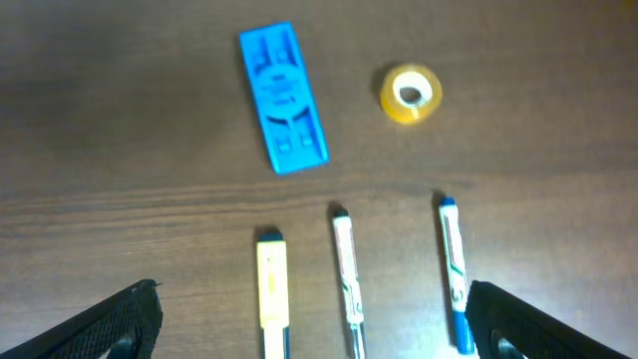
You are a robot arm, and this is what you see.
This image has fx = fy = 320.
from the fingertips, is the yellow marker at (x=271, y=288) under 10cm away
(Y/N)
N.
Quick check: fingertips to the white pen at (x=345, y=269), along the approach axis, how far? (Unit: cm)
16.1
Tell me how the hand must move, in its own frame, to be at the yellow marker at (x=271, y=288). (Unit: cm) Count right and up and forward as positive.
(-4.1, -13.9, 15.1)
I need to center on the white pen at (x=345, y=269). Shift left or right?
right
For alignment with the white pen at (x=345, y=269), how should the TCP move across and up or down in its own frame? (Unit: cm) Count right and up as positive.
(2.5, -12.6)
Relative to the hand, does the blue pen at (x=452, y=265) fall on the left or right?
right
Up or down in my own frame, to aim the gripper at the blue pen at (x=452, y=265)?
down
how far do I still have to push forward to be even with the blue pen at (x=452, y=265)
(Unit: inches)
6.5
